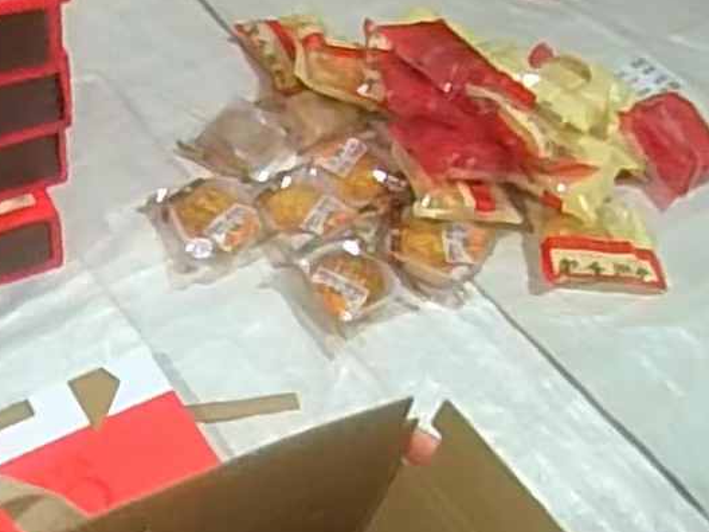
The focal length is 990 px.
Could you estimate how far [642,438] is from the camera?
1.004 m

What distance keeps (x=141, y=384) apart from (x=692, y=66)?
86.5 cm

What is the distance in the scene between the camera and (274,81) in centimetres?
116.1

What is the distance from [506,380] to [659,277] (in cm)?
22.3

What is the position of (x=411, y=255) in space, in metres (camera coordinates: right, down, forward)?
(0.049, -0.009, 1.022)

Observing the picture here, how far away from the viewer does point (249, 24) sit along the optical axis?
1.215 metres

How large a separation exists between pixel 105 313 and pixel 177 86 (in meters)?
0.350

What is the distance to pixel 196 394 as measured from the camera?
897 millimetres

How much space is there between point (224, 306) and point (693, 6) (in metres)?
0.872

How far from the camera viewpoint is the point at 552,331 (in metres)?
1.053

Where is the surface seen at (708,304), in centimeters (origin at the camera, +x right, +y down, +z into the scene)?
(34.9, 4.1, 109.9)

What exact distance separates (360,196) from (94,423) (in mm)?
386

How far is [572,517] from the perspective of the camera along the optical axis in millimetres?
888

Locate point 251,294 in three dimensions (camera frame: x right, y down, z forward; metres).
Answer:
(-0.107, 0.029, 0.975)

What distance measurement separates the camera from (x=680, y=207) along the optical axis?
1183mm

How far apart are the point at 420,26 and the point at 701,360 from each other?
45.0 cm

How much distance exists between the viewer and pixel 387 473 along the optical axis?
1.425 ft

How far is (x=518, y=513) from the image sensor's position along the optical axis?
384 millimetres
